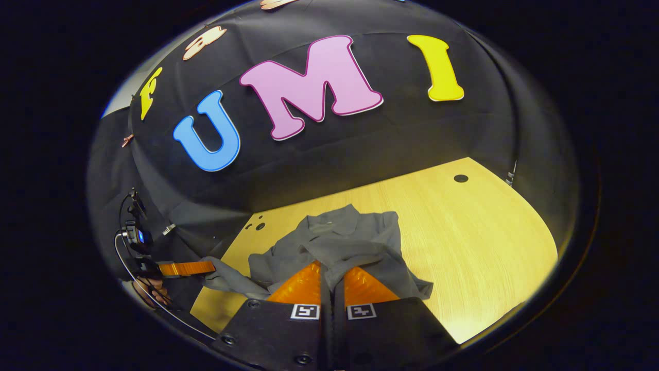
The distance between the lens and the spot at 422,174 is 57.2cm.
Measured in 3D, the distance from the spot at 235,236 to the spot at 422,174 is 101.1cm.
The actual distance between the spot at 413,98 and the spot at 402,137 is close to 16.1cm.
